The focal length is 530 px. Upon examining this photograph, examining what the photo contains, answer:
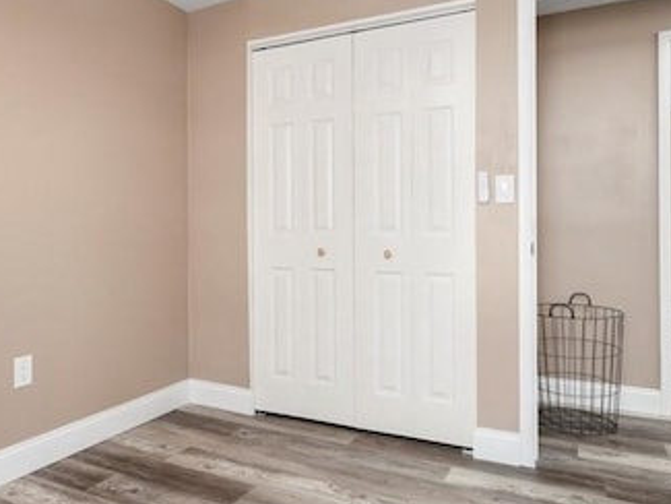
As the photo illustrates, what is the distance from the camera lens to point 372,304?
2.80 metres

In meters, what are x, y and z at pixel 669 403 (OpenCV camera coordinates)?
(1.87, 0.85, 3.14)

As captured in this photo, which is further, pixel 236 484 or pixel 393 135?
pixel 393 135

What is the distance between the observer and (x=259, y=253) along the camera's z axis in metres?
3.07

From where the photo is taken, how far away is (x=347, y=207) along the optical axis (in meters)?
2.83

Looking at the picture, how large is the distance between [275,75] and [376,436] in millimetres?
2057

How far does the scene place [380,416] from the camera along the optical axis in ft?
9.16

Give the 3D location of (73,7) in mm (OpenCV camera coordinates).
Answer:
(-1275, -1186, 2440)

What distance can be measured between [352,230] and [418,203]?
382mm

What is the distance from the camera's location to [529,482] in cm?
230

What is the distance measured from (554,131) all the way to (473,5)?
117cm

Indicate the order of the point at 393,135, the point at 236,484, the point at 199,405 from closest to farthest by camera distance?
the point at 236,484 < the point at 393,135 < the point at 199,405

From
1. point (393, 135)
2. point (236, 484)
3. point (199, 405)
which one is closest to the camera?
point (236, 484)

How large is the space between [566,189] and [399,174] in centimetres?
126

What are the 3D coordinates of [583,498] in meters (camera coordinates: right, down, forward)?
(0.96, 0.96, 2.16)

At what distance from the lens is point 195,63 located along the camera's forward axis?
10.4ft

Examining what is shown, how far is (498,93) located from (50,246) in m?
2.19

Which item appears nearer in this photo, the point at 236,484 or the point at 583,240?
the point at 236,484

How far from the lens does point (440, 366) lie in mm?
2647

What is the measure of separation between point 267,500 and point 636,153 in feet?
9.04

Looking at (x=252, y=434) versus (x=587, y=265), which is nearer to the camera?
(x=252, y=434)

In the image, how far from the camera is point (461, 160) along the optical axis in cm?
256

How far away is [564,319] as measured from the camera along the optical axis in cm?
332
